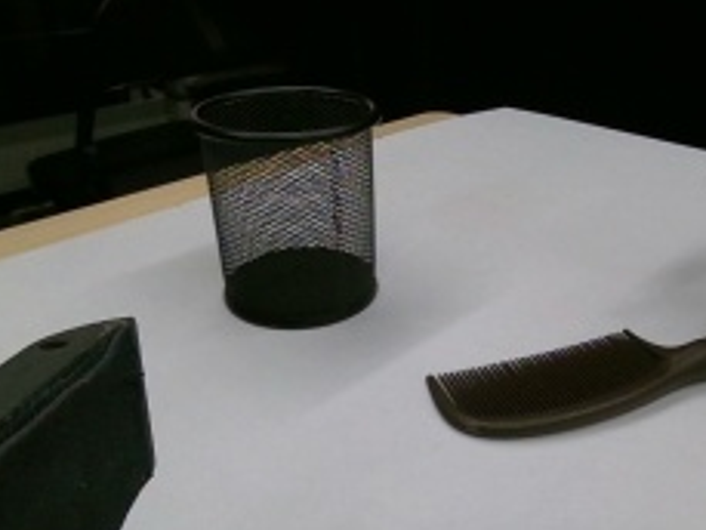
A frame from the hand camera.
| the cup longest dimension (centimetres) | 12.6 |
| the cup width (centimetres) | 7.4 |
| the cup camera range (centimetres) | 28.6 |
